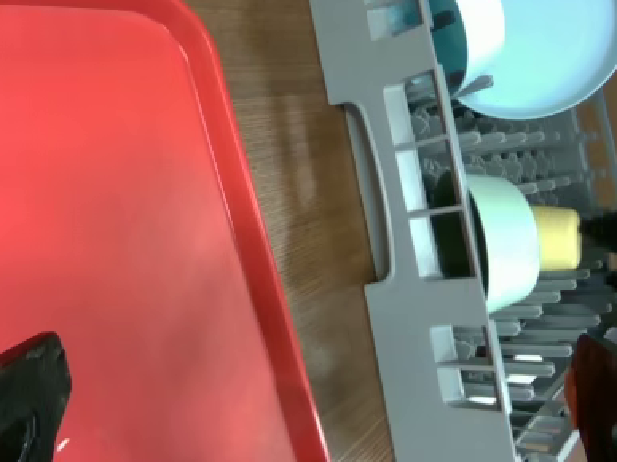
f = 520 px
The TCP must translate sideways to align with the rack @ (410, 207), by 6.7 centimetres to the right.
The lateral correction needed for the red tray @ (2, 176) is to the left.
The fingertips would draw even with the rack @ (410, 207) after a forward move of 27.3 centimetres.
Judging by eye, the red tray @ (2, 176) is 24.4 centimetres from the camera.
